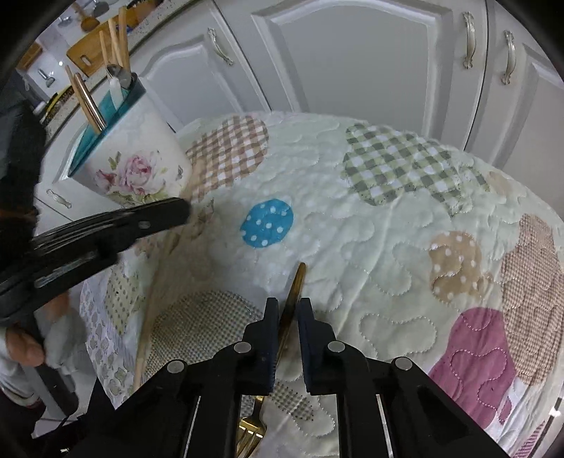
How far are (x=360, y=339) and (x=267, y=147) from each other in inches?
7.18

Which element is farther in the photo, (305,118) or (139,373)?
(305,118)

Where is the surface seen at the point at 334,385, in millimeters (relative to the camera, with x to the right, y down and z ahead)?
(18, 48, 65)

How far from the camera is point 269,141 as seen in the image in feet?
0.64

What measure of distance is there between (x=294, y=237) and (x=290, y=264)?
1.9cm

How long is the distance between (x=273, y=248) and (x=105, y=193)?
179 millimetres

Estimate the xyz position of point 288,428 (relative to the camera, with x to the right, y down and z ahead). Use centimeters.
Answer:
(0.3, 10.9, 10.0)

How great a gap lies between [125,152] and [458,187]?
269 millimetres

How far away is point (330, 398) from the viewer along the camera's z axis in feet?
0.33

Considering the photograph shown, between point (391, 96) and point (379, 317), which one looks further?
point (391, 96)

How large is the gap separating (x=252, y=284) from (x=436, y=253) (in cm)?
12.4

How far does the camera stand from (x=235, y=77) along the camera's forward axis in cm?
36.4

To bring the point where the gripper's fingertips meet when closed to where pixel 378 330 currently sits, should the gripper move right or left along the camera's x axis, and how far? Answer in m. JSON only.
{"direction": "right", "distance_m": 0.053}

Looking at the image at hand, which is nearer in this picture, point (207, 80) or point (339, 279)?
point (339, 279)

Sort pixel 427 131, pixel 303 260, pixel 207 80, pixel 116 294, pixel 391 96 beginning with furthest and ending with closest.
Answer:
pixel 207 80, pixel 427 131, pixel 391 96, pixel 116 294, pixel 303 260

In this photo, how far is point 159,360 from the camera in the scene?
14.4cm

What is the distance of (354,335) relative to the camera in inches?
4.45

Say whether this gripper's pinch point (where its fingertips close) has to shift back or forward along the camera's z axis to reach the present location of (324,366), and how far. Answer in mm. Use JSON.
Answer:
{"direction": "back", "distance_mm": 58}

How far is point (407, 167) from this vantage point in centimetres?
13.9

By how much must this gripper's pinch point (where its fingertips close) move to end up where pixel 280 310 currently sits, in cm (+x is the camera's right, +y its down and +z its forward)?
(-0.3, 0.1, 0.3)

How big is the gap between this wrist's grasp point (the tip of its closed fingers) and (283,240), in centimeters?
4.8

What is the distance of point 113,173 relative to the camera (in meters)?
0.14

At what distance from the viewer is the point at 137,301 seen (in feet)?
0.58

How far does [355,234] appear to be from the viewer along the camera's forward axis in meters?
0.14

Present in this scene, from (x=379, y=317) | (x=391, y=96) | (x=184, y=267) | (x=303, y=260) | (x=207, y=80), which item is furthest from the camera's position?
(x=207, y=80)

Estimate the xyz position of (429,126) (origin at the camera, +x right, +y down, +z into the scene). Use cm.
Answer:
(27.7, -23.7, 29.6)

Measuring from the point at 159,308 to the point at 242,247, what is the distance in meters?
0.10
